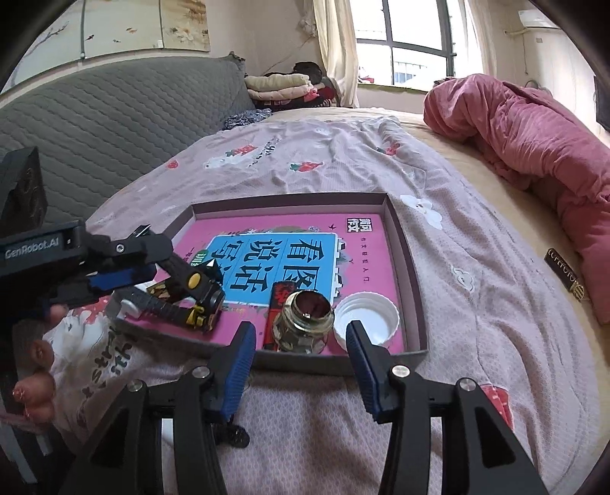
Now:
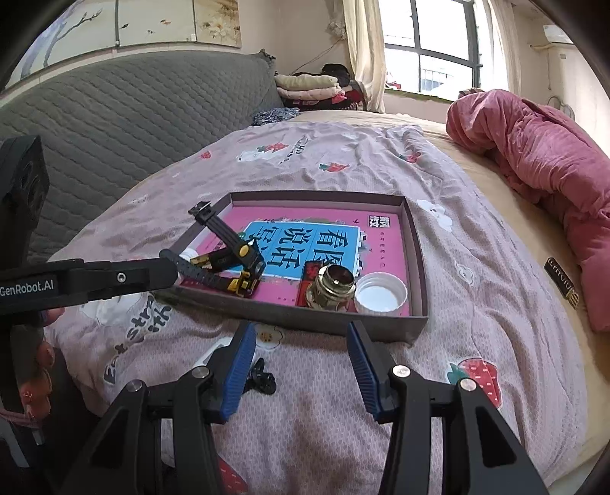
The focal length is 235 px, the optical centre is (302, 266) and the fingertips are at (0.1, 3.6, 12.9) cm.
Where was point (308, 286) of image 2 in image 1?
[276, 317]
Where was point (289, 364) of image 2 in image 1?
[262, 412]
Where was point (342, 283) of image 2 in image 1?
[315, 317]
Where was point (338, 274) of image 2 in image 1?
[310, 301]
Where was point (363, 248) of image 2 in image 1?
[342, 259]
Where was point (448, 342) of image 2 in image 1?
[452, 370]
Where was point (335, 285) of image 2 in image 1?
[306, 320]
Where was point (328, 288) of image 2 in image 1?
[297, 324]
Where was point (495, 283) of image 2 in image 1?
[498, 287]
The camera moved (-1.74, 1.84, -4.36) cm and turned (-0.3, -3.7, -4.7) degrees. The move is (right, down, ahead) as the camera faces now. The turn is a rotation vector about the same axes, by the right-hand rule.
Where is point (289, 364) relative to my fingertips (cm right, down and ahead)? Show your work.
Match in image 1: (262, 412)
Lens distortion: too large to triangulate
Depth by eye ≈ 19.3 cm
Right of the camera ≈ -1.1 cm
Down from the camera ≈ 8.6 cm
From the fingertips = (right, down, depth) - fingertips = (-1.1, 8.6, 19.3) - (0.1, 3.6, 12.9) = (-1.2, 5.0, 6.4) cm
Between the fingers? no
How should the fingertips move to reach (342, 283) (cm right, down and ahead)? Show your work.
Match in image 1: (315, 317)
Lens distortion: small
Without the rotation = (315, 317) rotated by (0.3, 3.7, 4.7) degrees = (326, 317)
Shift in y = 317 - 283 = 34 px
Pixels from centre = 317 - 266 = 51 px
Depth = (focal length · move down - pixels from centre · move ahead) / shift = (235 · 1.84 - 51 · (-4.36)) / 34 = (432.4 - (-222.36)) / 34 = 654.76 / 34 = 19.3 cm
Right of the camera = (x - centre x) · depth / focal length = (342 - 302) · 19.3 / 235 = 3.3 cm
Down from the camera = (y - centre y) · depth / focal length = (283 - 266) · 19.3 / 235 = 1.4 cm
From the fingertips = (right, down, depth) - fingertips = (3.3, 1.4, 19.3) - (0.1, 3.6, 12.9) = (3.2, -2.2, 6.4) cm
Between the fingers? no
